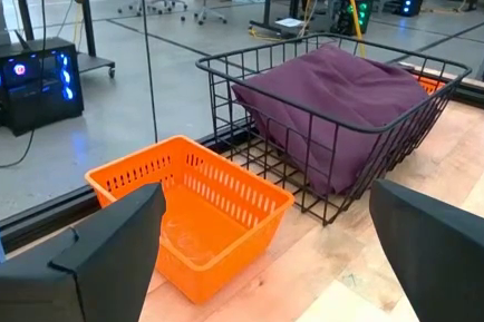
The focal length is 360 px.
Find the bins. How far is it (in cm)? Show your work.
Position in the image: (197, 213)
Opposite edges: (150, 146), (251, 264)
Apparent size = sqrt((251 - 150)**2 + (264 - 146)**2) = 155 px
Real size ~ 14.8 cm
Distance = focal length * real size / apparent size = 360 * 14.8 / 155 = 34.4 cm
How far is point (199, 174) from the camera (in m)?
0.367
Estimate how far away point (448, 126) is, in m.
0.572
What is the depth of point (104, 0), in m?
4.356
